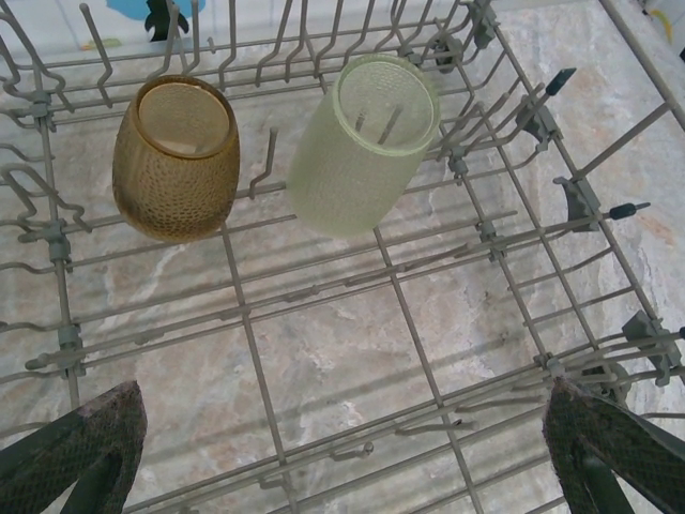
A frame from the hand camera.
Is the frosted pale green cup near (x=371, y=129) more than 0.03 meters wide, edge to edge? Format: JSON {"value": true}
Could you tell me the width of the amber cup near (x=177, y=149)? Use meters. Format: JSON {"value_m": 0.064}
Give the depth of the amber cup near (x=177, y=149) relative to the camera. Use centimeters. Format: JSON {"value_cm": 20.1}
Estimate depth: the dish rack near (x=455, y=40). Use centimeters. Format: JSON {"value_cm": 40.6}
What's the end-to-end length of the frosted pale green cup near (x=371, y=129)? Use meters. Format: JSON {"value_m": 0.122}
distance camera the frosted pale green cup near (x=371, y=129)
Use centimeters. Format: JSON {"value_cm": 20.8}
